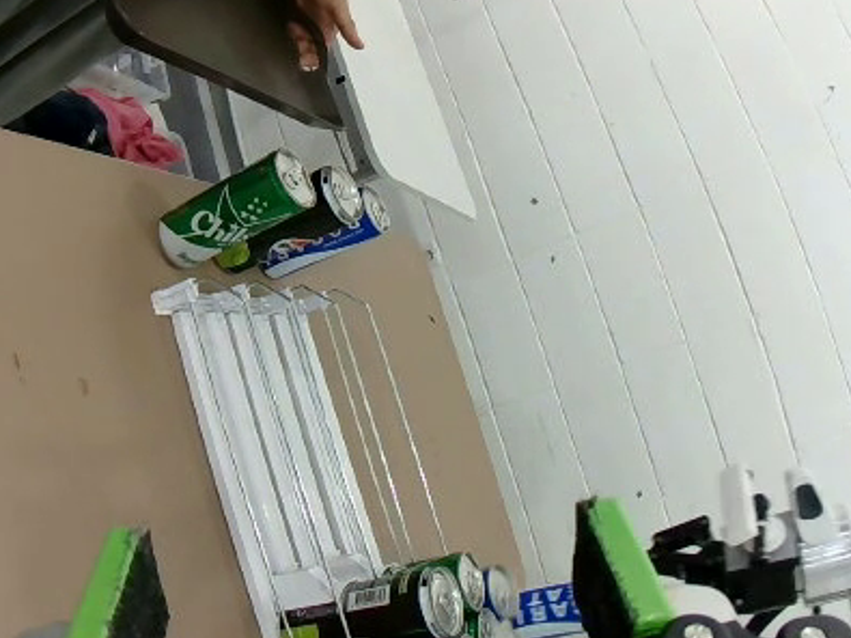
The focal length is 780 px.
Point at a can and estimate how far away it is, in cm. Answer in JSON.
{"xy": [270, 190], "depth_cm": 58.2}
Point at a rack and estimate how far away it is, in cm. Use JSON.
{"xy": [289, 369], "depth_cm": 73.2}
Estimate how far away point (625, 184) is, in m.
2.067
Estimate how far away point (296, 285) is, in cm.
81.4
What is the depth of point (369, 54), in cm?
141.2
